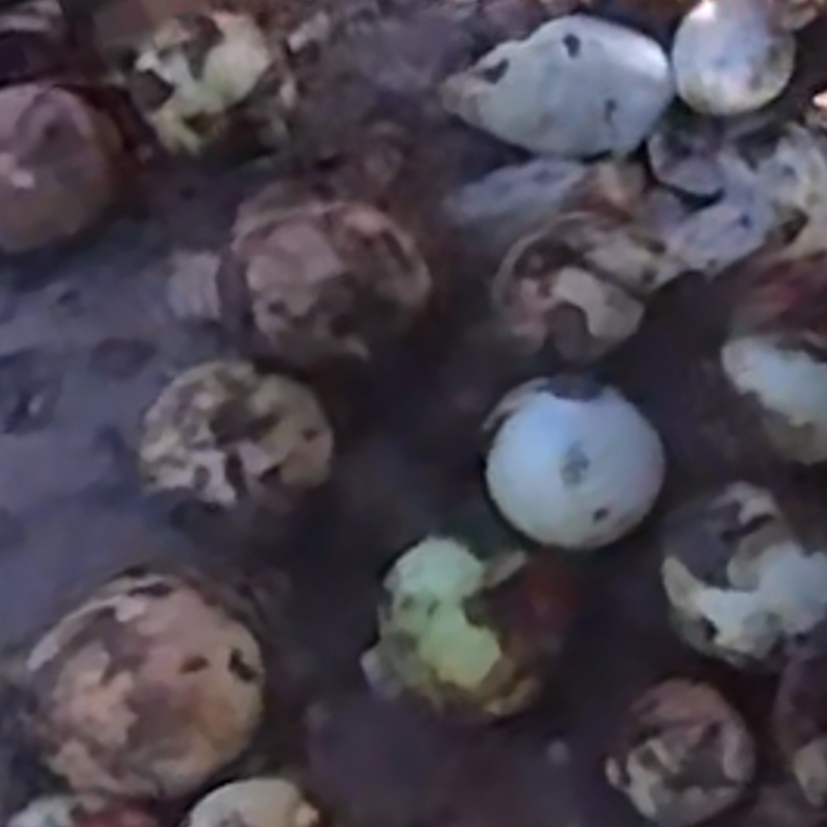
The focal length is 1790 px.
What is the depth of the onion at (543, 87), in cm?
67.8
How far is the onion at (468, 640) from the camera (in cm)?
58.3
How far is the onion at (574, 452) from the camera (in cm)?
61.0
